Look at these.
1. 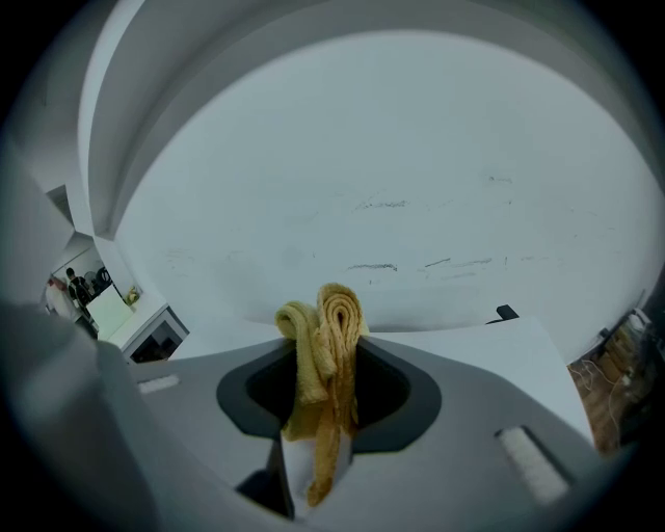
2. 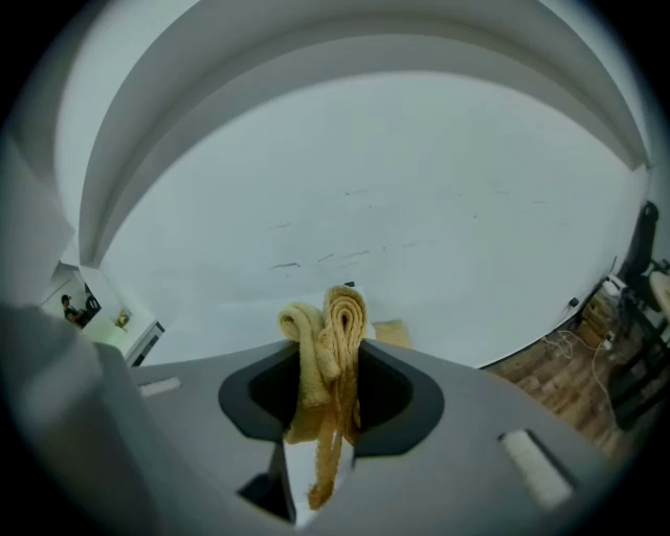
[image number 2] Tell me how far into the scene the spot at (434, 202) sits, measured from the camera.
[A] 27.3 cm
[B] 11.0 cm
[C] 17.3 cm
A
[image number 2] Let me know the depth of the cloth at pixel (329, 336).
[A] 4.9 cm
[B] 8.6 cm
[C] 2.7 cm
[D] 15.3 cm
B
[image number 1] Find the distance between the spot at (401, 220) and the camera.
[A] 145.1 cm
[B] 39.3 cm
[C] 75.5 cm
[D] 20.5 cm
D
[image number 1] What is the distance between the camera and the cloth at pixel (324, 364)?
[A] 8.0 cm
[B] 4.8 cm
A
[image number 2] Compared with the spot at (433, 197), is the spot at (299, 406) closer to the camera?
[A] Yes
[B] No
A
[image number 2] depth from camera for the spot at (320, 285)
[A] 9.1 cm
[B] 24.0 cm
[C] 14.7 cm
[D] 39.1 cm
D
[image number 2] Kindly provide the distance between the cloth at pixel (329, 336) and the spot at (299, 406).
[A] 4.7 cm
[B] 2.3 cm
A
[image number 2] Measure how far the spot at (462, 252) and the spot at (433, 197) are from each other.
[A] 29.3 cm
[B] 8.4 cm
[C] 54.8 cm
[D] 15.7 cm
D
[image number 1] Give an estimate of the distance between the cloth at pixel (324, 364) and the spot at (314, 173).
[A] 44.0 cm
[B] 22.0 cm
B
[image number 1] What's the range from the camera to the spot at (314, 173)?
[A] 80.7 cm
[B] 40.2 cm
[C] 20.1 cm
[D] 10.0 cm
C
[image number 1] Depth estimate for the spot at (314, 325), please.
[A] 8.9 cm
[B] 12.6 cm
A
